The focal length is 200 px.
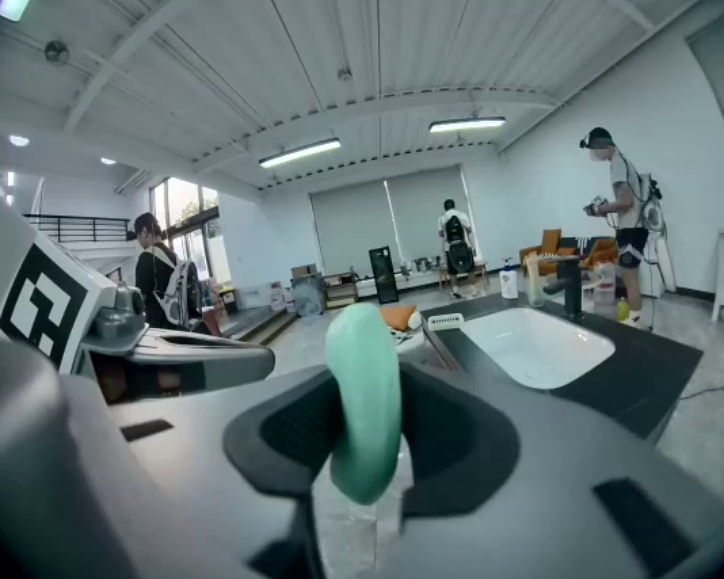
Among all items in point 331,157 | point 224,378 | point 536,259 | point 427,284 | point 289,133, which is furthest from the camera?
point 427,284

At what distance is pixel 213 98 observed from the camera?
1.26 m

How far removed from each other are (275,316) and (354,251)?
201.7 cm

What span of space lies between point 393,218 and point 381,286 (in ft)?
4.83

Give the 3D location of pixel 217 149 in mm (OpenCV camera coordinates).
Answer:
(-2065, -1881, 2156)

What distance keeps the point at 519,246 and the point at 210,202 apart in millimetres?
7143

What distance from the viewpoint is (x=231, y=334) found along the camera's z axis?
2.95 metres

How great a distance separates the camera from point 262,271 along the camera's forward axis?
4347mm

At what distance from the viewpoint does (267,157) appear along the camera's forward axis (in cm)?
229.8

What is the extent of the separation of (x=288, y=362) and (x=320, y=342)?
51.5 cm

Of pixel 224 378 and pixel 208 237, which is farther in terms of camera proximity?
pixel 208 237

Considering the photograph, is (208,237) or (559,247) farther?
(208,237)

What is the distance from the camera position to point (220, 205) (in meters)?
4.17

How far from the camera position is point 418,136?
287.2 cm

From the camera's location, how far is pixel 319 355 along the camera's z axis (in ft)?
7.40

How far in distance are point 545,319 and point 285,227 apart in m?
4.48

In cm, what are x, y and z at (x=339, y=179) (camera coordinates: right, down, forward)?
(-48.1, -224.6, 384.6)

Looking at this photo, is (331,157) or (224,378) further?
(331,157)

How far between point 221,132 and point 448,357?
3168 mm

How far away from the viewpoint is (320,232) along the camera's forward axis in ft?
13.83

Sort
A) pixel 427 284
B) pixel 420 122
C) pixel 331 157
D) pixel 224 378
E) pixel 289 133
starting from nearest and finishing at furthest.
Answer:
pixel 224 378 < pixel 289 133 < pixel 420 122 < pixel 331 157 < pixel 427 284

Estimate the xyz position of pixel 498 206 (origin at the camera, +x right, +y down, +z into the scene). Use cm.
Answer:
(282.1, -165.5, 351.9)

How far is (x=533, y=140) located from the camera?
2337mm
